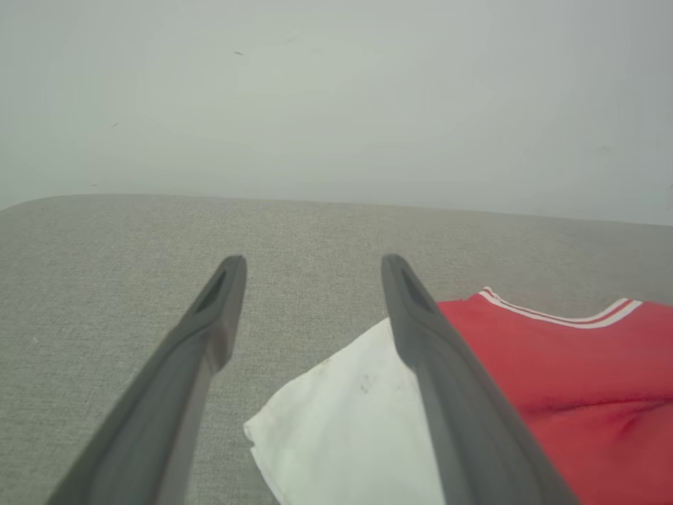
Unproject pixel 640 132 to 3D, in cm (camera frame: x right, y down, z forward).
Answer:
(54.4, -21.4, 60.2)

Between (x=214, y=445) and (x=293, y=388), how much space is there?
5.3cm

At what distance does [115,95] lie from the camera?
20.06 inches

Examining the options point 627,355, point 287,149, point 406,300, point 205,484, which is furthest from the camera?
point 287,149

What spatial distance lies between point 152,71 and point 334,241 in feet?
1.324

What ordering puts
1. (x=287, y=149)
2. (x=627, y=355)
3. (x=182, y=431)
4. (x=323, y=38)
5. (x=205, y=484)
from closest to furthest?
(x=182, y=431) → (x=205, y=484) → (x=627, y=355) → (x=323, y=38) → (x=287, y=149)

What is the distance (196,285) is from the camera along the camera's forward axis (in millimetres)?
282

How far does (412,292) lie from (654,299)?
0.373 meters

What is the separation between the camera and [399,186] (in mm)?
625

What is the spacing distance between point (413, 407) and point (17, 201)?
764 mm

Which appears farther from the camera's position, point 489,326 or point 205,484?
point 489,326

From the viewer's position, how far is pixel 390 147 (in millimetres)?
585

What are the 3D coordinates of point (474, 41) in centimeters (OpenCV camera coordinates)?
(20.8, -31.9, 50.6)

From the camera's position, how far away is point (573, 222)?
48.2cm

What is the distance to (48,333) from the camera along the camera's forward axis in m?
0.229

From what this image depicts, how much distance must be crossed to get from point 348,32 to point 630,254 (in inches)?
18.48

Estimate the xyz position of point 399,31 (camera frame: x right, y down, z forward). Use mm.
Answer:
(92, -324, 493)

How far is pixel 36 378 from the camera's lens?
7.95 inches

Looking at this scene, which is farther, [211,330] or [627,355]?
[627,355]

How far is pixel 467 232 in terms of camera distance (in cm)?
40.8

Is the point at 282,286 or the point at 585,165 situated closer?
the point at 282,286

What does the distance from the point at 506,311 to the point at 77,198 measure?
508 mm

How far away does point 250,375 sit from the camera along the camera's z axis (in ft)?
0.717
